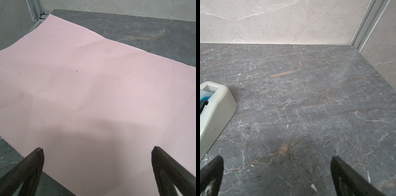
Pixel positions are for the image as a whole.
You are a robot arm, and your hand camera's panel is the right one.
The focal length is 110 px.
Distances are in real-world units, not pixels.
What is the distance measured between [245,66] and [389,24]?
0.431m

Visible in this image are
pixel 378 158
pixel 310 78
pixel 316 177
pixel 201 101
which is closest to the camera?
pixel 201 101

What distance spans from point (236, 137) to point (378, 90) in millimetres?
321

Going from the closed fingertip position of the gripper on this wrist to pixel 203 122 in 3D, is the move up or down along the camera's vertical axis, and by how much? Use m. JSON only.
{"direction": "up", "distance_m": 0.019}

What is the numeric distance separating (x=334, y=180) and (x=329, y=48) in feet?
1.269

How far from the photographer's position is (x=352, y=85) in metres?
0.293

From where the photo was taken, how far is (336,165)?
0.300 feet

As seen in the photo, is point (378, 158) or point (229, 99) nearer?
point (229, 99)

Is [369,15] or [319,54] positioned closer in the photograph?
[319,54]

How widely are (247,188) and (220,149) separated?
0.065 metres

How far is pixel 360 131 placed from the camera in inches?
8.48

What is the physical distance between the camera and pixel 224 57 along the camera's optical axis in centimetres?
29.2

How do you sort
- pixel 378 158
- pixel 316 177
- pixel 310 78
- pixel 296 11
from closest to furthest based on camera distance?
pixel 316 177 < pixel 378 158 < pixel 310 78 < pixel 296 11

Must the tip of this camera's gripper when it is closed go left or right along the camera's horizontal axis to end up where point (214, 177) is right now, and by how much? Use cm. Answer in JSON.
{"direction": "left", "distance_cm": 4.2}

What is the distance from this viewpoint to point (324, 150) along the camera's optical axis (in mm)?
180

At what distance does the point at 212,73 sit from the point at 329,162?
12.04 inches

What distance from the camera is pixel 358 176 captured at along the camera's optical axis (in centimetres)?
7.5

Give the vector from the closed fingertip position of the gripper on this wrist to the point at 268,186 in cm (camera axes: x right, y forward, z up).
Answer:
(-2.0, 4.5, -5.6)

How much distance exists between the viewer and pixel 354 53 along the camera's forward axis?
0.400 m

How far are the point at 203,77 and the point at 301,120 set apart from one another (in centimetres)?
25.2

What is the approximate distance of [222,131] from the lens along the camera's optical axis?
16.4cm

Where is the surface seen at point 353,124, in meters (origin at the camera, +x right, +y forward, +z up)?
(0.098, 0.222, -0.045)

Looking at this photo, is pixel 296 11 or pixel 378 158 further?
pixel 296 11

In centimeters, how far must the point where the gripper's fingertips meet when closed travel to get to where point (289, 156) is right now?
7.9

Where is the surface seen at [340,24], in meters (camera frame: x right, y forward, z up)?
(0.142, 0.416, 0.241)

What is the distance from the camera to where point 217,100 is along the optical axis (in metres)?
0.144

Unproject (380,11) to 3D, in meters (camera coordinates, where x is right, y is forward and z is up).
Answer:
(0.247, 0.390, 0.248)
